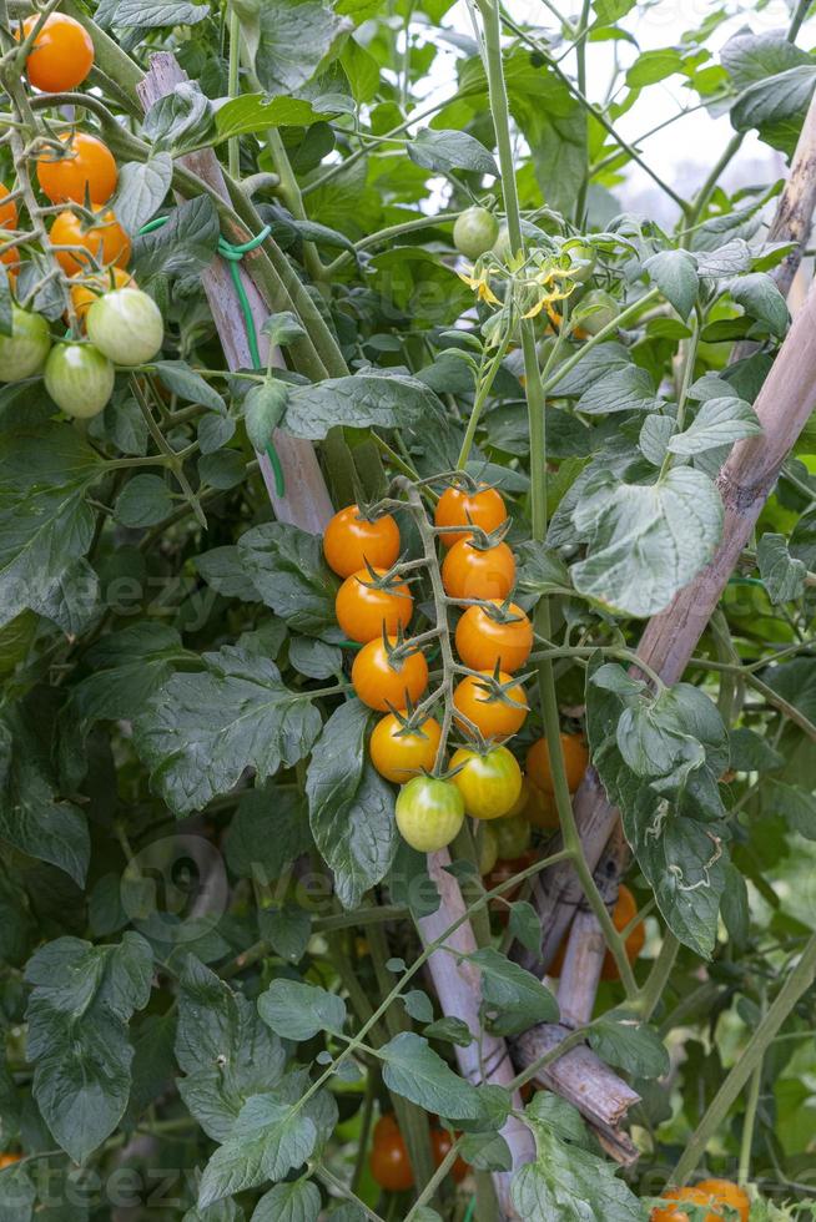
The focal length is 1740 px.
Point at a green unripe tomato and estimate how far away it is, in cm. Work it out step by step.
Pixel: (487, 781)
Edge pixels: (466, 747), (505, 813)
Size in the image = sqrt((505 - 466)^2 + (813 - 747)^2) = 77 px
Physical size: about 2.9 cm
Distance from the camera = focal length * physical size / size in the image = 1740 * 2.9 / 77 = 65.5 cm
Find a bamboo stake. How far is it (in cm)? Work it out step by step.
Pixel: (233, 336)
Edge pixels: (155, 55), (316, 534)
Size in the image = sqrt((316 - 155)^2 + (534 - 55)^2) = 505 px
Physical size: about 20.8 cm
Distance from the camera = focal length * physical size / size in the image = 1740 * 20.8 / 505 = 71.7 cm
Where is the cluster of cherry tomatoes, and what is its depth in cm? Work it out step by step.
Pixel: (473, 692)
Edge pixels: (391, 516), (492, 864)
Size in the image = sqrt((492 - 391)^2 + (864 - 516)^2) = 362 px
Physical size: about 13.9 cm
Distance from the camera = focal length * physical size / size in the image = 1740 * 13.9 / 362 = 66.8 cm
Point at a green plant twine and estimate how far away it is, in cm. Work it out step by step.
Pixel: (246, 312)
Edge pixels: (218, 235), (283, 491)
Size in the image = sqrt((283 - 218)^2 + (491 - 235)^2) = 264 px
Physical size: about 10.5 cm
Distance from the camera = focal length * physical size / size in the image = 1740 * 10.5 / 264 = 69.2 cm
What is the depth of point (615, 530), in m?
0.605
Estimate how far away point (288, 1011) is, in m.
0.683
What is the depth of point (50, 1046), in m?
0.711
